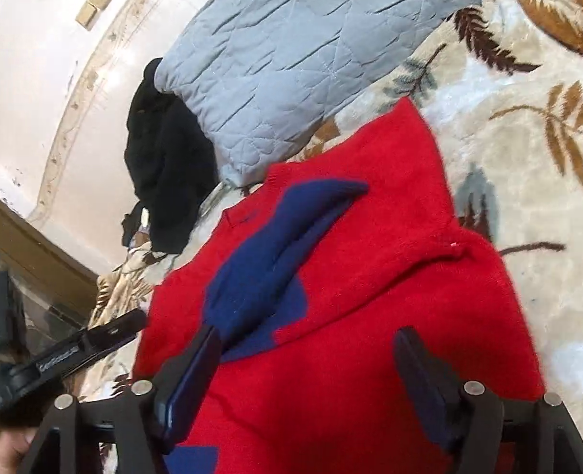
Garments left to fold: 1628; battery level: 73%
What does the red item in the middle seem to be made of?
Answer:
It seems to be made of soft fabric.
The black garment at pixel (165, 170) to the spot at (215, 136), how far?
Answer:
~21.1 cm.
camera to the black garment at pixel (165, 170) distance pls
Answer:
~54.6 cm.
Tell me the distance between the camera and the red sweater at pixel (347, 294).
Answer:
~17.6 cm.
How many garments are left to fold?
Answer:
There are 1628 garments left to fold.
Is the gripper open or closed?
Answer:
It is open.
I'd like the distance from the camera to the spot at (500, 128).
Answer:
~14.7 cm.
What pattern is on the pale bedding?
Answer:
It has a print of leaves and fern-like sprigs.
